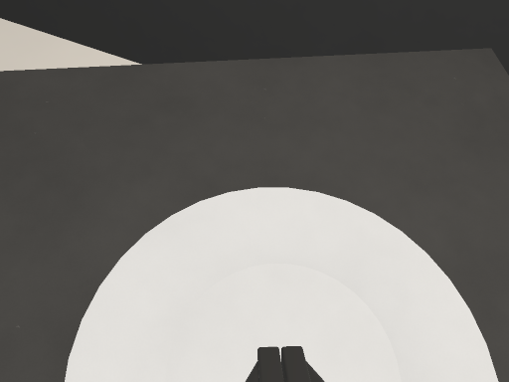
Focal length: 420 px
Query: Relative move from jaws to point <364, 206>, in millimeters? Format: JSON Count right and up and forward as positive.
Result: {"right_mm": 73, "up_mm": 14, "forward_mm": 167}
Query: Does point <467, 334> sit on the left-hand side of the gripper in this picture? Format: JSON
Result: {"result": false}
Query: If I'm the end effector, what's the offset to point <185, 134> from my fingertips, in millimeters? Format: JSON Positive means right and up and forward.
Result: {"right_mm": -54, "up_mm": 62, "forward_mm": 201}
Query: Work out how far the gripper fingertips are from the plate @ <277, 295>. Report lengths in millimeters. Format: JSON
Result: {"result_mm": 122}
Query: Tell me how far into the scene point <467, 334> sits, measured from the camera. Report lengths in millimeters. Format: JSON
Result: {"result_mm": 238}
